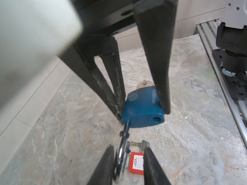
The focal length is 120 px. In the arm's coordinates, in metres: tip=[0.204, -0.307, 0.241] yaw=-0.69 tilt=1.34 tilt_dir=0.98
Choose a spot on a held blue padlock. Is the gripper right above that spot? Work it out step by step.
Held blue padlock: at (140, 109)
Going straight down, the gripper lands at: (126, 152)
Gap right in the picture ≈ 0.017 m
Gap up in the picture ≈ 0.027 m
Picture right, in the arm's axes = (cos(yaw), sin(yaw)) = (cos(-0.69), sin(-0.69)) = (0.771, -0.637)
Picture up, in the arm's axes = (-sin(yaw), cos(yaw)) = (0.637, 0.771)
Move = gap right × picture right + gap up × picture up = 0.017 × (0.771, -0.637) + 0.027 × (0.637, 0.771) = (0.030, 0.010) m
Goal = tip + move = (0.204, -0.307) + (0.030, 0.010) = (0.234, -0.297) m
Length of the move = √(0.030² + 0.010²) = 0.032 m
Lined up (within 0.02 m)? 0.032 ≥ 0.02, so no
